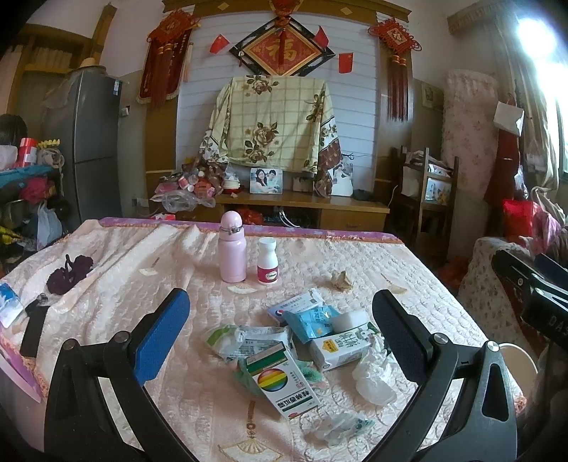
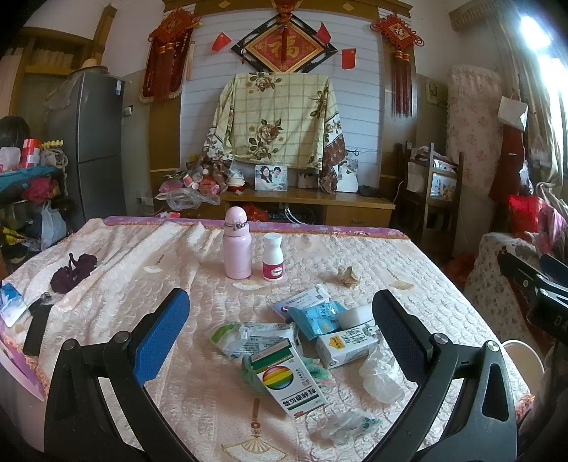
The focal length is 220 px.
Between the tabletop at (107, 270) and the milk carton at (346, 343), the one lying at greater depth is the tabletop.
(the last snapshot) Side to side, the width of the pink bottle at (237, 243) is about 6.6 cm.
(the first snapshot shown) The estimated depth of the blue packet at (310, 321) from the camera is 34.8 cm.
